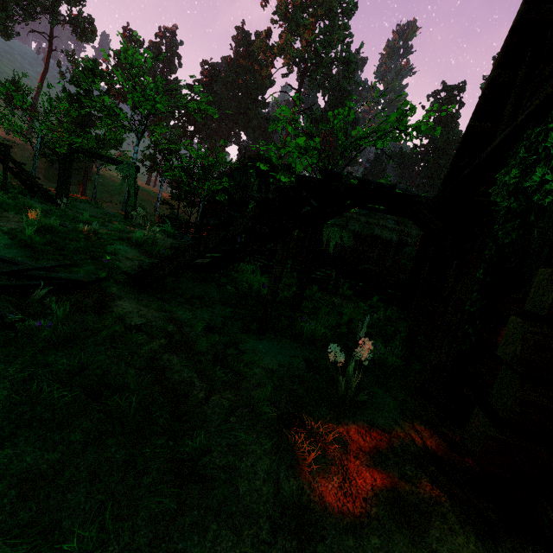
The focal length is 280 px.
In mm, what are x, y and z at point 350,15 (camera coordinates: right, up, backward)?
(12266, 43252, -45906)

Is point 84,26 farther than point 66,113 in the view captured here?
Yes

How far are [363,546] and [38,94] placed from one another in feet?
198

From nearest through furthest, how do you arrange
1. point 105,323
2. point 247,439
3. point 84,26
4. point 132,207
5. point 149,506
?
point 149,506 < point 247,439 < point 105,323 < point 132,207 < point 84,26

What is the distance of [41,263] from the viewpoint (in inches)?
177

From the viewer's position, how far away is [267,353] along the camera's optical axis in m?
3.29

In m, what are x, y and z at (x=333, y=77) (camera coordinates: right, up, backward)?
(11.19, 39.39, -54.69)

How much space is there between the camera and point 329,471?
2018mm

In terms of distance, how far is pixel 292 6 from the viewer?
147 ft

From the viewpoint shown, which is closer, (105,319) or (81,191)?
(105,319)

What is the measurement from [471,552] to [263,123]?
69.2 metres

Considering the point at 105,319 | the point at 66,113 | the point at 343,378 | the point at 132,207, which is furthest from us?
the point at 132,207

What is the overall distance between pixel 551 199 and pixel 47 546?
4413mm

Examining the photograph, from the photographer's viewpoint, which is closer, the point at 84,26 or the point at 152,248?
the point at 152,248

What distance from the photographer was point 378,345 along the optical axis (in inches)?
152

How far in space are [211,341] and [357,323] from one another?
3.15 metres

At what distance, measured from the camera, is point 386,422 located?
2.54 m

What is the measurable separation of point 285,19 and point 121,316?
205 ft

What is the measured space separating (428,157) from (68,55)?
62.2 m

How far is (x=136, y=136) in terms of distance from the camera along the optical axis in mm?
24453

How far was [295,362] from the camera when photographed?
10.7 feet

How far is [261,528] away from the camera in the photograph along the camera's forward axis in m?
1.61

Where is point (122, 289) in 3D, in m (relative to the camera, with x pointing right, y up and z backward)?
(-2.34, -0.20, -4.20)
